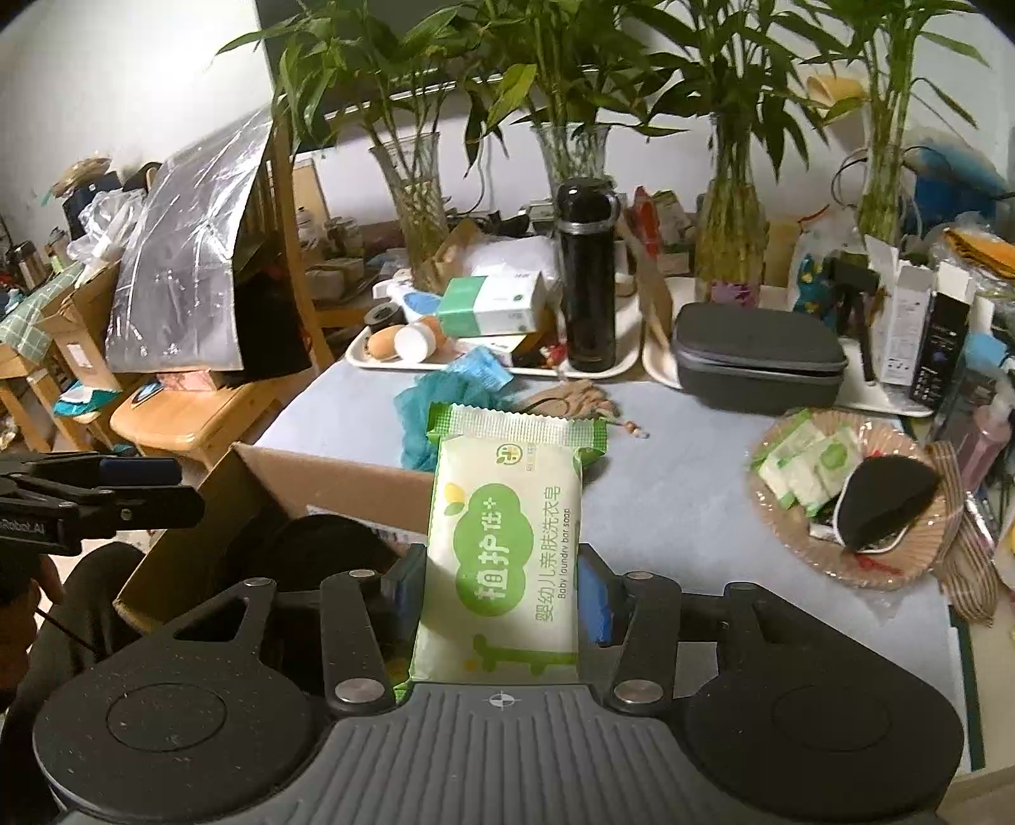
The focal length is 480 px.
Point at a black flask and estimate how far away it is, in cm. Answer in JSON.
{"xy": [587, 202], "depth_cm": 45.3}
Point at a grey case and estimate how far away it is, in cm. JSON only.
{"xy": [769, 362], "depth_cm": 43.9}
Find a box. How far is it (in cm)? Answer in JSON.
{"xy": [170, 582], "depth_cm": 26.9}
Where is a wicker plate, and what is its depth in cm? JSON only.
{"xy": [889, 571], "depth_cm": 30.3}
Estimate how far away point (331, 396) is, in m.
0.653
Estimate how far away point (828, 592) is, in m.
0.331
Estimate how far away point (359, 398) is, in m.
0.636
